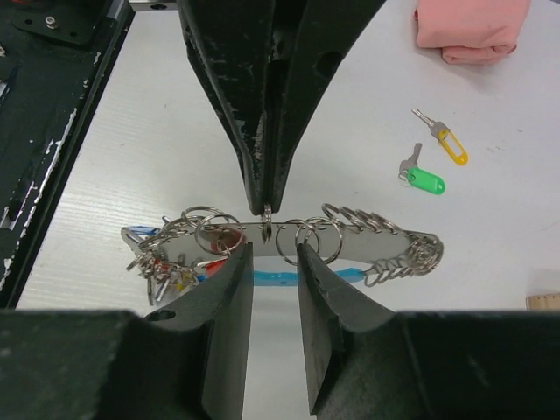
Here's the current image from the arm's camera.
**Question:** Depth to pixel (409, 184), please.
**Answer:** Looking through the camera, pixel (409, 184) is about 375mm away.

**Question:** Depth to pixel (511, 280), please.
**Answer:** Looking through the camera, pixel (511, 280) is about 365mm away.

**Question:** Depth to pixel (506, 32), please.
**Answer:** Looking through the camera, pixel (506, 32) is about 392mm away.

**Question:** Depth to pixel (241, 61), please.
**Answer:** Looking through the camera, pixel (241, 61) is about 87mm away.

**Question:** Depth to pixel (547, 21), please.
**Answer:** Looking through the camera, pixel (547, 21) is about 540mm away.

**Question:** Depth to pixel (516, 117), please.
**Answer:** Looking through the camera, pixel (516, 117) is about 451mm away.

